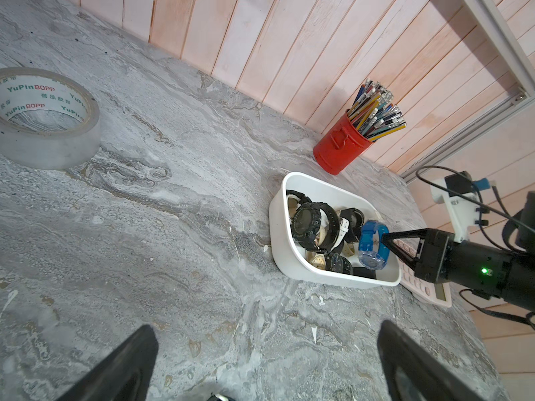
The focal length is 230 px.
**Distance, please: fingertips to the storage box @ (x=302, y=269).
(A) 12.0 cm
(B) 20.7 cm
(C) 35.7 cm
(D) 61.5 cm**
B

